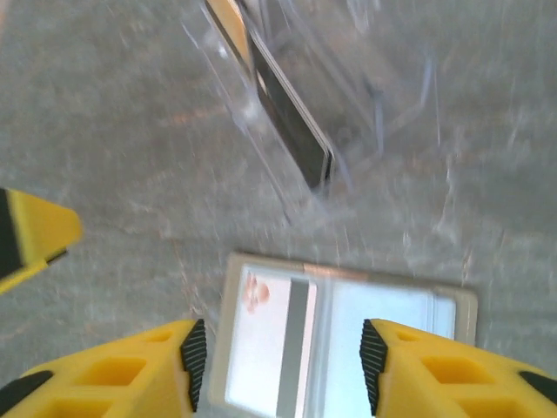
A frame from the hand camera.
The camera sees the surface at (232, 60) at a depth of 28 centimetres.
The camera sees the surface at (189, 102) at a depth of 30 centimetres.
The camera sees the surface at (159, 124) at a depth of 31 centimetres.
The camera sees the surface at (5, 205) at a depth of 15 centimetres.
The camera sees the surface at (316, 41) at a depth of 25 centimetres.
